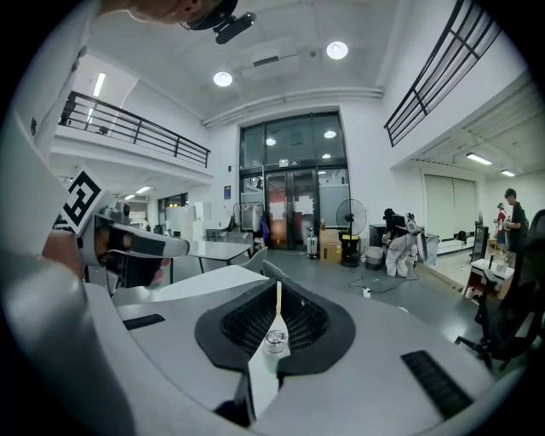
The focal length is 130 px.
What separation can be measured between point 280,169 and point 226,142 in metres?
2.319

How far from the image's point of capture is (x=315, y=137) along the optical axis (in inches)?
139.03

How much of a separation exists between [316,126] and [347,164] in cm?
161.8

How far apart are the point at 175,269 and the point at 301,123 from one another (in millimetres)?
5363

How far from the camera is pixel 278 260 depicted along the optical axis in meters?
3.115

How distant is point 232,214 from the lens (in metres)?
3.980

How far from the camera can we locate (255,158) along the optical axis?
409.2 cm

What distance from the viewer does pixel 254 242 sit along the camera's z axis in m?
3.742

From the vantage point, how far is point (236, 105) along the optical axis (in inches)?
135.21

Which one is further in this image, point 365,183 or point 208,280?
point 365,183

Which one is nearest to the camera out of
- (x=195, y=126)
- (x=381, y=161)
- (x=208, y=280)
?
(x=208, y=280)

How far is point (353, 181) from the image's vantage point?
3.011 m

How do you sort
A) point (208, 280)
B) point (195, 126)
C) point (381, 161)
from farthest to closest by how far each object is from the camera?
point (195, 126) → point (381, 161) → point (208, 280)

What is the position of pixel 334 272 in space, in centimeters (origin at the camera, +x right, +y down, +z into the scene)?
(111.0, 109.8, 232.2)

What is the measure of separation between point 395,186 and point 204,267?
4826 mm

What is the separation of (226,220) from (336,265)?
11.377 ft

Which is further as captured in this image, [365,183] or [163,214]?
[163,214]

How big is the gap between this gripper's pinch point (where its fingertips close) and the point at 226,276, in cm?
88.9

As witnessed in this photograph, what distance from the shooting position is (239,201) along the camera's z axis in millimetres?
4161

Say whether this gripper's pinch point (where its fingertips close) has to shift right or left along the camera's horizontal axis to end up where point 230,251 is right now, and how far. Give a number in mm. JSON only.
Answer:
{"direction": "left", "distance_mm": 605}

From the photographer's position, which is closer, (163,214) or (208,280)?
(208,280)

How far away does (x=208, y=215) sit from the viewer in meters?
4.179

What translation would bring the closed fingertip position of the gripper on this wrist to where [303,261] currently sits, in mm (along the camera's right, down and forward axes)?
(614, 1029, 2853)

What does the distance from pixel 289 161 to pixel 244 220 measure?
2.291 m

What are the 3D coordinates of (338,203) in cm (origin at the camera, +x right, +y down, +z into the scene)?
(169.7, -36.5, 342.3)

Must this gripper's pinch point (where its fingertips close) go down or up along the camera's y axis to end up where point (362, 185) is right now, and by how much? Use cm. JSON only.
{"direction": "up", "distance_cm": 87.1}

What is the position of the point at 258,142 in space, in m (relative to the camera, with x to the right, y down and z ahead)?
(-0.686, -2.570, 4.055)
